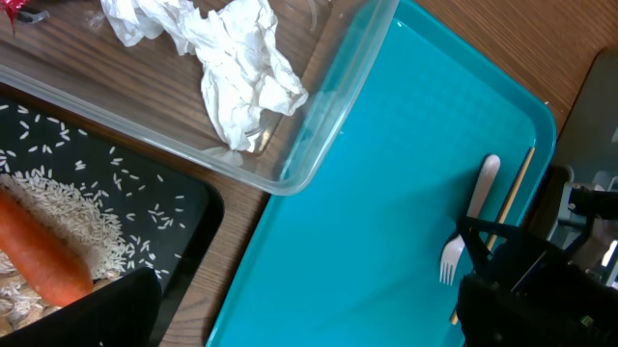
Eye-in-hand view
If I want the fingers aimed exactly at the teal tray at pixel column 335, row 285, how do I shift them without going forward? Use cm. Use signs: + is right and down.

(+2.7, +17.9)

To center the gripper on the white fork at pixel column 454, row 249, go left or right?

right

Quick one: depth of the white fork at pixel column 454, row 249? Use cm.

36.4

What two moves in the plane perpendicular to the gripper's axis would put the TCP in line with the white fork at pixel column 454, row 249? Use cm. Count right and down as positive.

(+16.8, +16.6)

